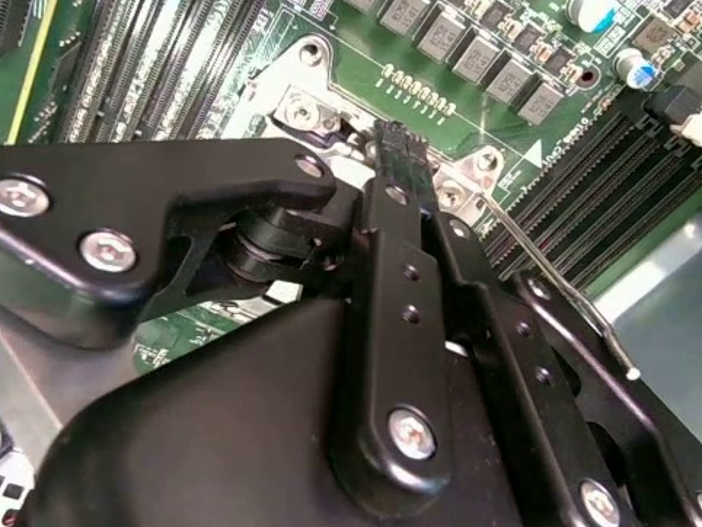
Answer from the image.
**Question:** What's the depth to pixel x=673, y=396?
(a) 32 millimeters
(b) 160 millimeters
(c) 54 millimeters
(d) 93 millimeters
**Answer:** (b)

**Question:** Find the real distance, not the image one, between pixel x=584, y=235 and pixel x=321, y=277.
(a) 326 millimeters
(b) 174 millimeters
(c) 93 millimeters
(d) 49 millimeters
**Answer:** (c)

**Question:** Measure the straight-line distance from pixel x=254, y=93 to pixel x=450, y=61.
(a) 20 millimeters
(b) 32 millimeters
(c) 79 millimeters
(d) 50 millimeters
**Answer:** (d)

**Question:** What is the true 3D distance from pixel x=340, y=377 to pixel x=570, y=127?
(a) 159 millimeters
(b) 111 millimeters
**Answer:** (b)

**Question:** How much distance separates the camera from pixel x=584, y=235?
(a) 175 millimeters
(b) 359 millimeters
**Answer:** (a)

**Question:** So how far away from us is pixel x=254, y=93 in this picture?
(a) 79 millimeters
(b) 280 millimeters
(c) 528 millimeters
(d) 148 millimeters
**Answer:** (d)

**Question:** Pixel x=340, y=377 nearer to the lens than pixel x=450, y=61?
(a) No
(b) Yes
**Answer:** (b)

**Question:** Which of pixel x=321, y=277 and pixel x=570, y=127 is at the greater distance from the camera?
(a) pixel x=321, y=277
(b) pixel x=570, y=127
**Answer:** (b)

